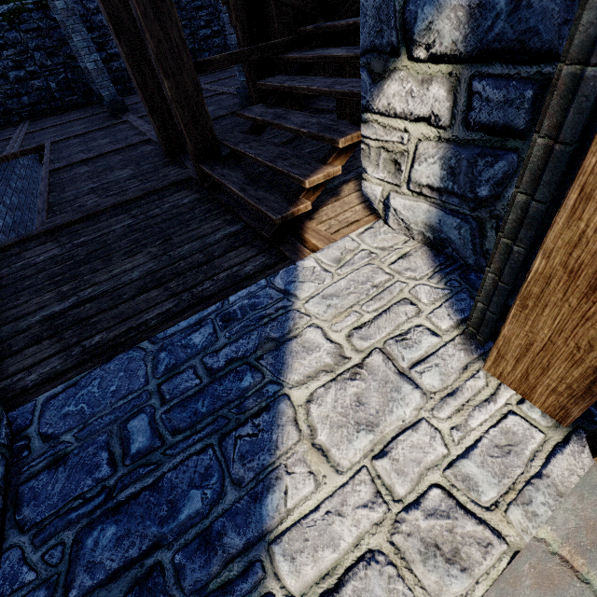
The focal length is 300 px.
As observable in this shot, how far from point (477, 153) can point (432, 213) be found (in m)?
0.48

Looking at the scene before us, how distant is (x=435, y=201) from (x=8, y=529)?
281 centimetres

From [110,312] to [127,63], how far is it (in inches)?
152

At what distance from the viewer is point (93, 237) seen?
3.34 meters

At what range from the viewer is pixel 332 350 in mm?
1710

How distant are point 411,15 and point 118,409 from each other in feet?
8.58

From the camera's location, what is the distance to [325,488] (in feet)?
4.03

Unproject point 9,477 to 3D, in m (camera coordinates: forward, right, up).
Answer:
(1.47, -1.42, -0.88)

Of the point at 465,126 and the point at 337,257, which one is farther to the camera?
the point at 337,257

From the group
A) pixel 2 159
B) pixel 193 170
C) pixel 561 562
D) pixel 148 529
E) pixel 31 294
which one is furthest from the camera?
pixel 2 159

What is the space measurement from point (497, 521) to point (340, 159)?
2468 mm

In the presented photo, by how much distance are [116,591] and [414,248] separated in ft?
7.93

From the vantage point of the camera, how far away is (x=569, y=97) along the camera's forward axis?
0.83 metres

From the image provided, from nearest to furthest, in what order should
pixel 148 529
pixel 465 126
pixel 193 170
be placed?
pixel 148 529
pixel 465 126
pixel 193 170

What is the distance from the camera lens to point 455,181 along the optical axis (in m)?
1.78

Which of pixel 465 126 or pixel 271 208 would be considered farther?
pixel 271 208

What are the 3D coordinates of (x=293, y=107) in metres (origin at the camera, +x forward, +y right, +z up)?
(5.50, -0.09, 3.51)

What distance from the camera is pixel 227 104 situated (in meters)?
7.65

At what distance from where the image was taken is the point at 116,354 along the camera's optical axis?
6.44 ft

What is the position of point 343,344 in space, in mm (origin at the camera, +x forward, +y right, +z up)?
(1726, 262, -267)

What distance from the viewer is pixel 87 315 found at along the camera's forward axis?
92.8 inches

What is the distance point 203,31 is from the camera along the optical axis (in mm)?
13242

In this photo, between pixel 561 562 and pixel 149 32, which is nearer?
pixel 561 562
